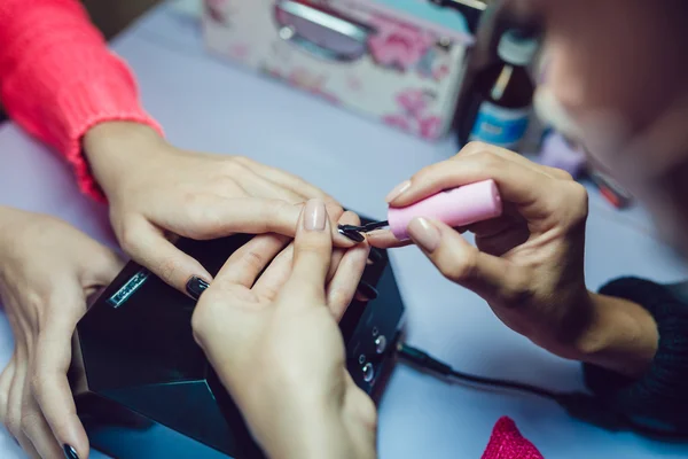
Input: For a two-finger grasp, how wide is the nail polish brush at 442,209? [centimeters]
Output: Probably around 1.3 cm.
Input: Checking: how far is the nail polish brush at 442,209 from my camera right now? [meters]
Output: Its depth is about 0.378 m.
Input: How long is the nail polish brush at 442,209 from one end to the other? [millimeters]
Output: I'd guess 67 mm.
